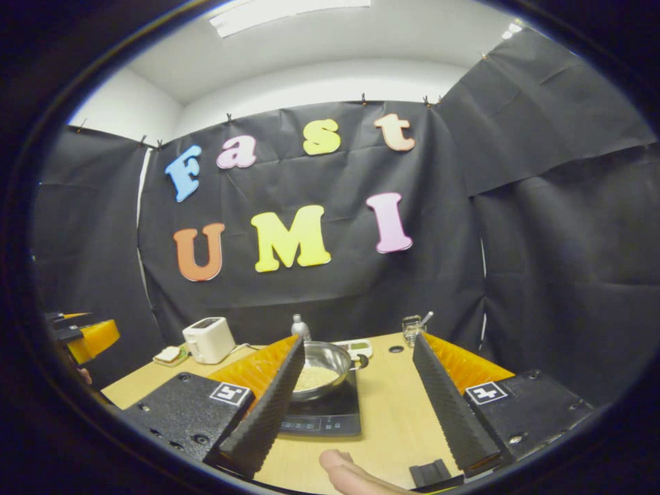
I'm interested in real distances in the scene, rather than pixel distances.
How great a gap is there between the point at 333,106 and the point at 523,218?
124.2 cm

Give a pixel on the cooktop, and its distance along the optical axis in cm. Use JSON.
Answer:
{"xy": [328, 416], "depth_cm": 32.6}

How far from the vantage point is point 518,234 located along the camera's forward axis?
622 millimetres

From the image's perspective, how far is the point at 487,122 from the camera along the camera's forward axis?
0.64 m

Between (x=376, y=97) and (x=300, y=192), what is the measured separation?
91.6 centimetres

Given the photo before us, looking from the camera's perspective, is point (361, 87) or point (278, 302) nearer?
point (278, 302)

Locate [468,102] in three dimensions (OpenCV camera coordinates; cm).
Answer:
(64.9, -84.0, 70.2)

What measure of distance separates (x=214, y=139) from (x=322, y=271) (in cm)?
111.9

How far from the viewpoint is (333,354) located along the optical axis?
54.1 centimetres

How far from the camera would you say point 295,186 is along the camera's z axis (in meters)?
1.08

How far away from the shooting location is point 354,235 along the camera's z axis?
1.00m

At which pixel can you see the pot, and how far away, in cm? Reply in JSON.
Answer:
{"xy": [320, 371], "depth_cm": 52.6}

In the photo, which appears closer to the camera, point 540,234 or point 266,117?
point 540,234

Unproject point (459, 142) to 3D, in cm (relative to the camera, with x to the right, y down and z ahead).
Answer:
(65.5, -63.6, 89.2)

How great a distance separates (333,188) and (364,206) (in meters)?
0.19

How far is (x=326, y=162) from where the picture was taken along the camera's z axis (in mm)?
1079

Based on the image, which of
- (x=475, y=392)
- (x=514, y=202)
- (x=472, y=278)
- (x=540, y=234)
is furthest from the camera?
(x=472, y=278)

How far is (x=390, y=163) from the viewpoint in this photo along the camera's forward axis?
3.380ft

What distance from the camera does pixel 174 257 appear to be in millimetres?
954
